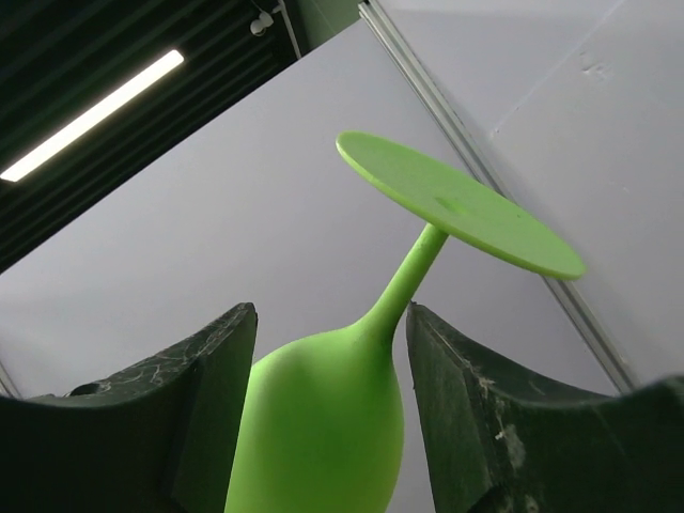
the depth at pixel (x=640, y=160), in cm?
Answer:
40.4 cm
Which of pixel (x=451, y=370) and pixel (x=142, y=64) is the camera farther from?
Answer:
Pixel (x=142, y=64)
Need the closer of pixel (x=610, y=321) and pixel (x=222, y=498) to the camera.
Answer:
Pixel (x=222, y=498)
